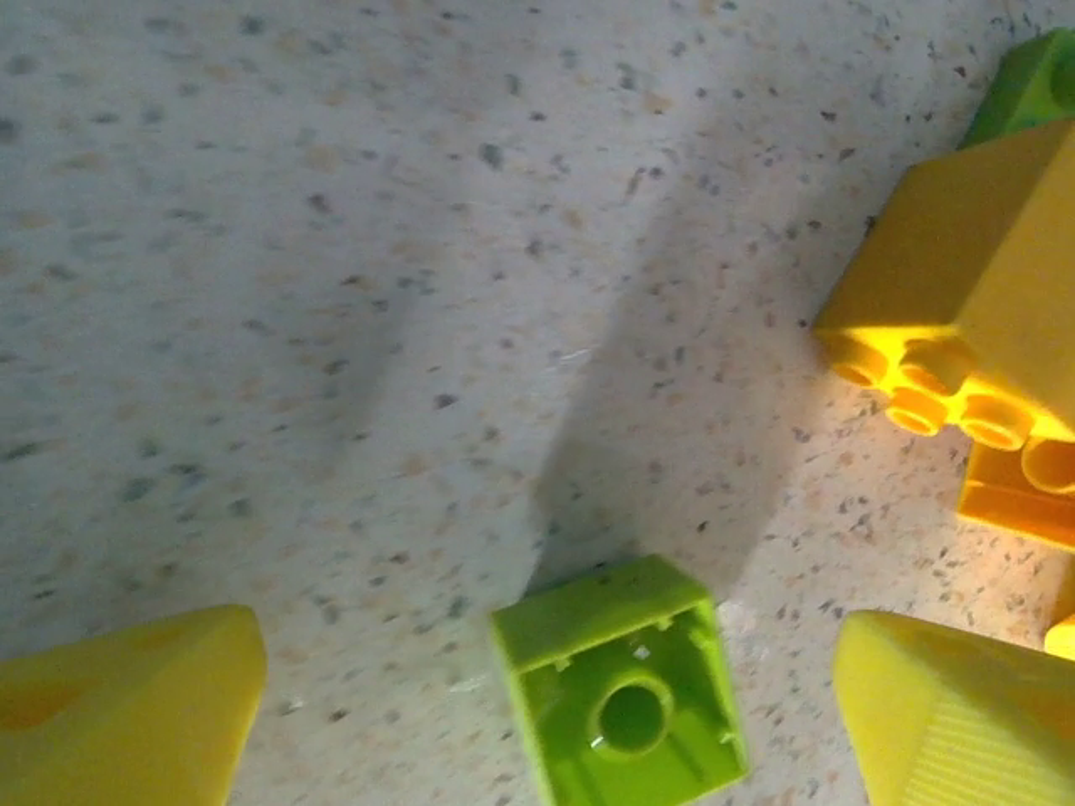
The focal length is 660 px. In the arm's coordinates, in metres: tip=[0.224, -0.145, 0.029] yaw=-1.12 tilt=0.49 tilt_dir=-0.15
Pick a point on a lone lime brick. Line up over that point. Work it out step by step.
Lone lime brick: at (622, 707)
Going straight down, the gripper lands at: (544, 639)
Gap right in the image ≈ 0.013 m
Gap up in the image ≈ -0.013 m
Image right, in the arm's axes = (cos(yaw), sin(yaw)) = (cos(-1.12), sin(-1.12)) = (0.436, -0.900)
Image up, in the arm's axes = (-sin(yaw), cos(yaw)) = (0.900, 0.436)
Move = gap right · image right + gap up · image up = 0.013 · (0.436, -0.900) + (-0.013) · (0.900, 0.436) = (-0.006, -0.017) m
New position = tip + move = (0.224, -0.145) + (-0.006, -0.017) = (0.218, -0.162) m
Distance to move = √((-0.006)² + (-0.017)²) = 0.018 m
Already lined up (within 0.02 m)? 0.018 < 0.02, so yes
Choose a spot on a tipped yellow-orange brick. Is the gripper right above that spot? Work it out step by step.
Tipped yellow-orange brick: at (975, 319)
Going straight down, the gripper lands at: (544, 639)
Gap right in the image ≈ 0.060 m
Gap up in the image ≈ 0.045 m
Image right, in the arm's axes = (cos(yaw), sin(yaw)) = (cos(-1.12), sin(-1.12)) = (0.436, -0.900)
Image up, in the arm's axes = (-sin(yaw), cos(yaw)) = (0.900, 0.436)
Move = gap right · image right + gap up · image up = 0.060 · (0.436, -0.900) + 0.045 · (0.900, 0.436) = (0.067, -0.034) m
New position = tip + move = (0.224, -0.145) + (0.067, -0.034) = (0.291, -0.179) m
Distance to move = √(0.067² + (-0.034)²) = 0.075 m
Lined up (within 0.02 m)? 0.075 ≥ 0.02, so no
